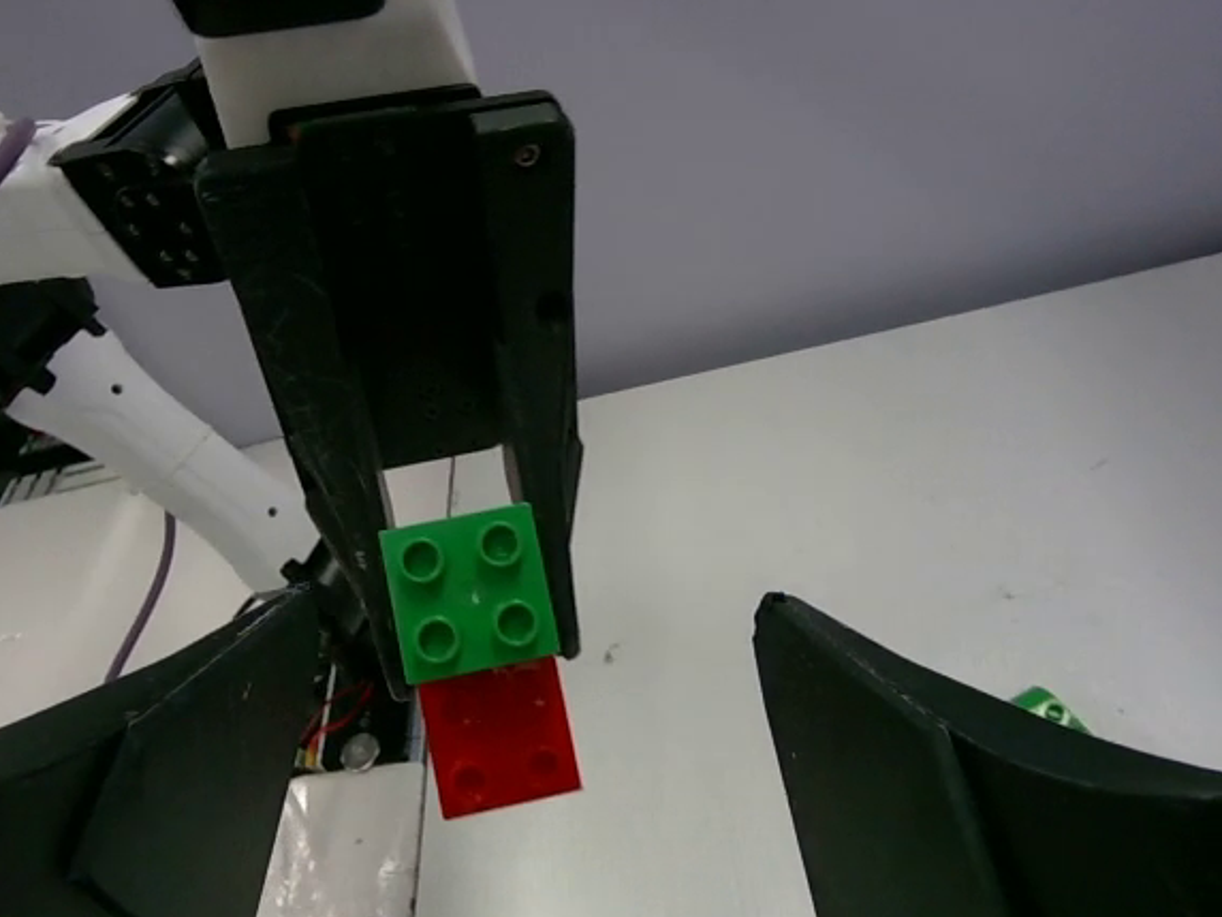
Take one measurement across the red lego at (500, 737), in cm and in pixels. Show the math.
True size ≈ 3.0 cm
Endpoints: (431, 752), (567, 723)
Size in pixels = √((567 - 431)² + (752 - 723)²) = 139 px
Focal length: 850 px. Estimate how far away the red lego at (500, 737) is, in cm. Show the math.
Depth = focal length · true size / size in pixels = 850 · 3.0 / 139 = 18.3 cm
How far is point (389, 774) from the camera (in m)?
0.61
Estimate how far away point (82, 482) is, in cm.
97.8
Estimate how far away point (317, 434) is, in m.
0.19
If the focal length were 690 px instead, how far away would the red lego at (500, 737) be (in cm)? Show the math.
Depth = focal length · true size / size in pixels = 690 · 3.0 / 139 = 14.9 cm
